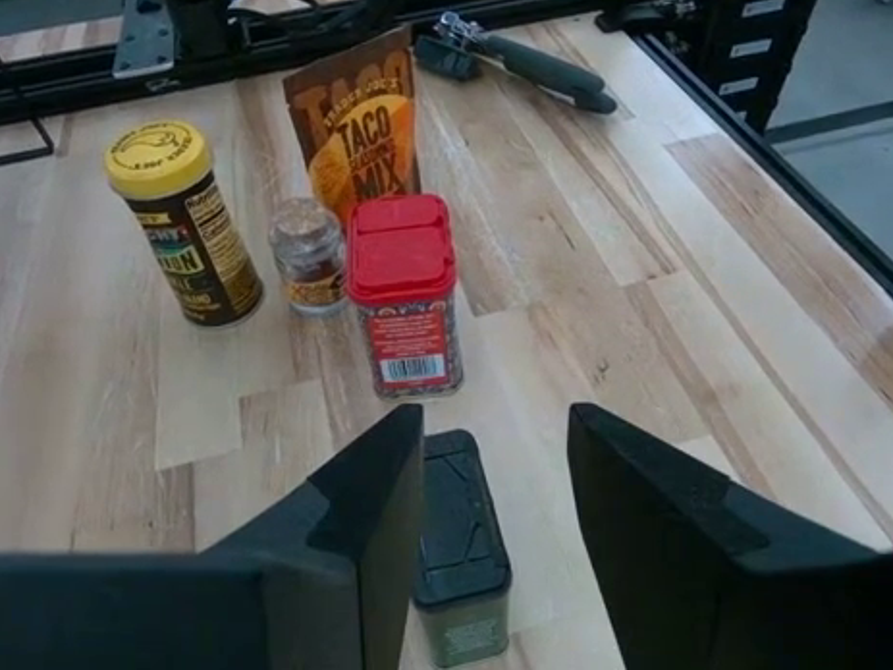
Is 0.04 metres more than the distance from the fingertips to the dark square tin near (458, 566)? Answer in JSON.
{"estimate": false}

